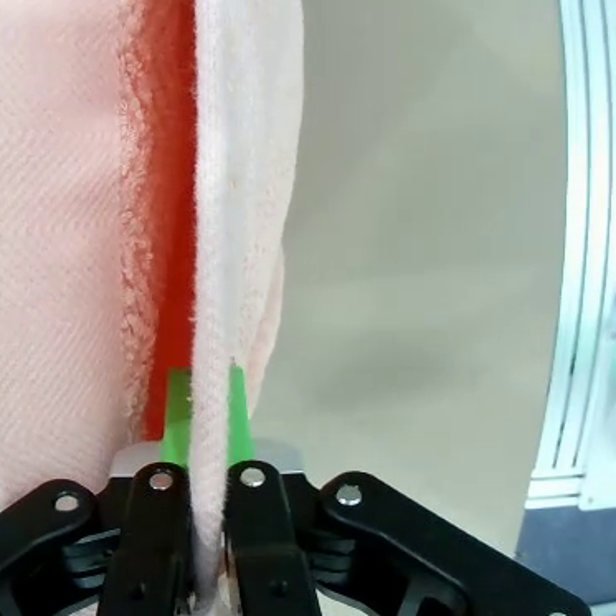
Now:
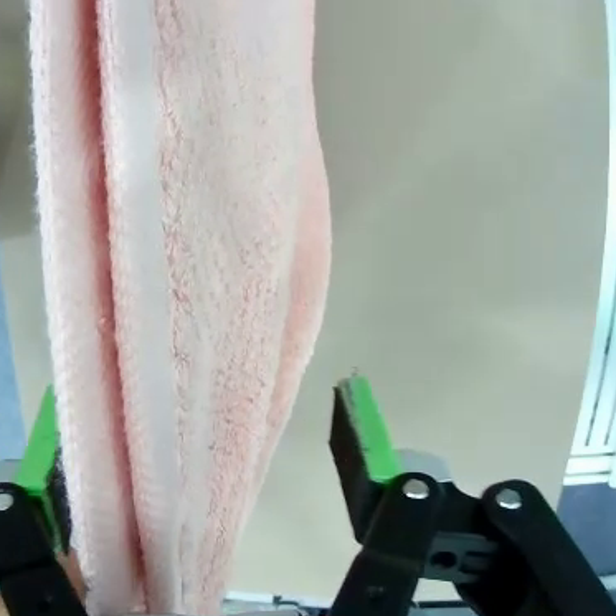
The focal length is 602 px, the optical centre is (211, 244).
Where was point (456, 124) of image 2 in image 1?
[405, 137]
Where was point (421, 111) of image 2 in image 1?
[369, 124]
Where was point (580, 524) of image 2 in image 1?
[558, 554]
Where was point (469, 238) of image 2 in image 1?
[420, 251]
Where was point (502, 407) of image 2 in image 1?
[459, 423]
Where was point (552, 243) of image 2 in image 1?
[505, 255]
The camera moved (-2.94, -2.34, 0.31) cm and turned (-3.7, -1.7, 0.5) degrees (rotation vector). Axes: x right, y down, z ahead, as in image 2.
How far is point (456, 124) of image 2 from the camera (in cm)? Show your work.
In image 1: (405, 137)
Lens distortion: too large to triangulate
Depth ≈ 47.7 cm
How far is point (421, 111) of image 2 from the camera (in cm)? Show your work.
In image 1: (369, 124)
Lens distortion: too large to triangulate
Depth ≈ 48.1 cm
